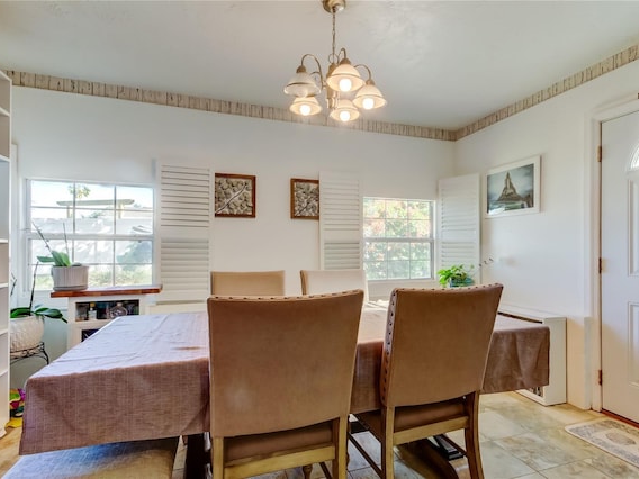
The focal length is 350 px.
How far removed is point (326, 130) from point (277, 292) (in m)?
1.95

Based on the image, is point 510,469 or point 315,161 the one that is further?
point 315,161

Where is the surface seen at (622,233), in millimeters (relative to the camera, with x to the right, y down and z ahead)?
(2118, -44, 2359)

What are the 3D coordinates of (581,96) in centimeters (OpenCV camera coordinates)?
(202, -111, 262)

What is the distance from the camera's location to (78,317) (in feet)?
8.32

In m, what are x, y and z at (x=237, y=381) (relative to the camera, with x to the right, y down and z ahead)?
(-0.27, 0.47, 1.16)

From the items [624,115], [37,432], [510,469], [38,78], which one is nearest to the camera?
[37,432]

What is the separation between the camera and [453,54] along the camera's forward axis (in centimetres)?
241

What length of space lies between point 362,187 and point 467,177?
1.15m

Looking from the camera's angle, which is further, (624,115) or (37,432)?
(624,115)

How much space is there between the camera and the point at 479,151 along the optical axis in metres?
3.70

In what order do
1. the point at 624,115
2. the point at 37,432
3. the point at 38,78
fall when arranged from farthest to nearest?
the point at 38,78 > the point at 624,115 > the point at 37,432

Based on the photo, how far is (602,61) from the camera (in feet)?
8.05

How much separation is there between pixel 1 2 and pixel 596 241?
4072 mm

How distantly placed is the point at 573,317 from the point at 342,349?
2.32 meters

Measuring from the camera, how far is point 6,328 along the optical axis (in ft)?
7.58

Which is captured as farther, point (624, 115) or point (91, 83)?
point (91, 83)

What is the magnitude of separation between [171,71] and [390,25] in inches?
66.6

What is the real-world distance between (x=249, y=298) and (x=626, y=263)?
8.70 feet

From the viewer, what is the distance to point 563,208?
2782 mm

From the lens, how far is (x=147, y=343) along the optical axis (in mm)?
1515

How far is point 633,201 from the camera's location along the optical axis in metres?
2.29

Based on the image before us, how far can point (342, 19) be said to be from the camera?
2049 millimetres
